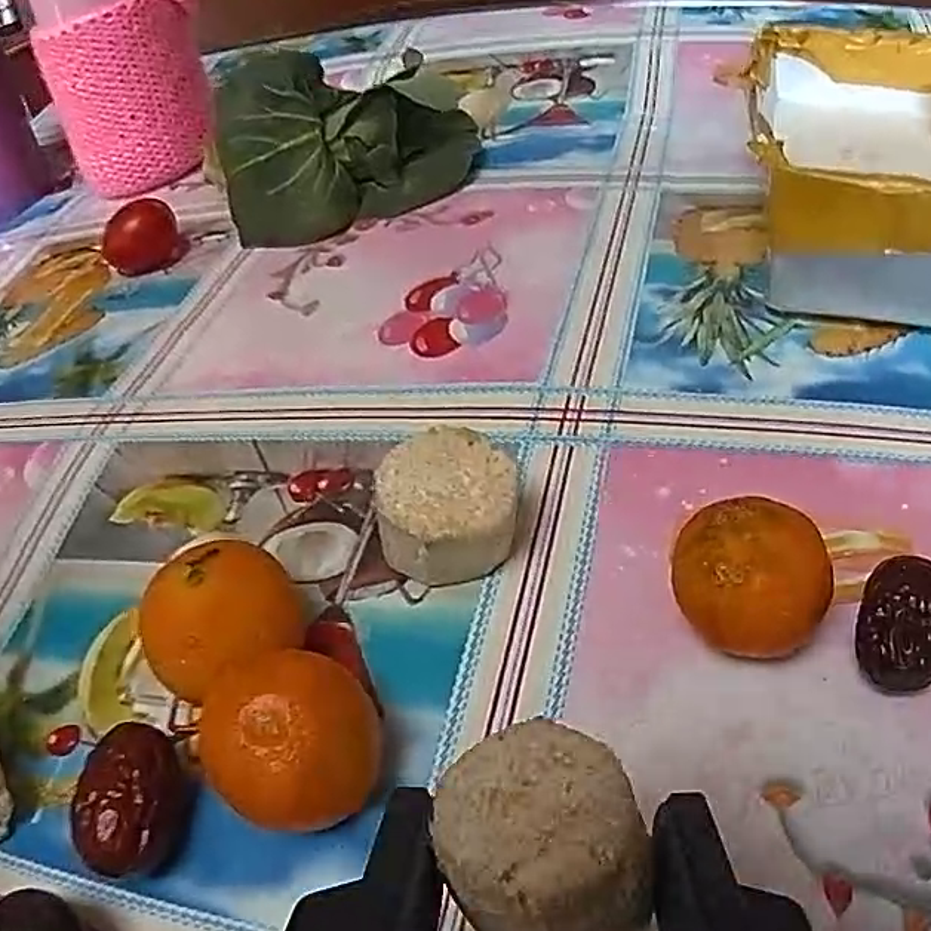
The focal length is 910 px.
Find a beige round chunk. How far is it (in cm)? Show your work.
Position in the image: (546, 839)
Edge pixels: (449, 888), (638, 804)
Size in pixels = √((638 − 449)² + (888 − 804)²) = 207 px
Real size ≈ 2.4 cm
Depth = focal length × real size / size in pixels = 910 × 2.4 / 207 = 10.6 cm
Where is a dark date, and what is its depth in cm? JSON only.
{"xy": [905, 624], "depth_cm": 16.4}
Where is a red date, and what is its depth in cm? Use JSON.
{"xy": [131, 798], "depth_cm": 15.5}
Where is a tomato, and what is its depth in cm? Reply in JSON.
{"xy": [141, 234], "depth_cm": 31.7}
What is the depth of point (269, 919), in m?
0.15
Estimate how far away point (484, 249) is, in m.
0.30
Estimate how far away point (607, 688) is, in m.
0.18
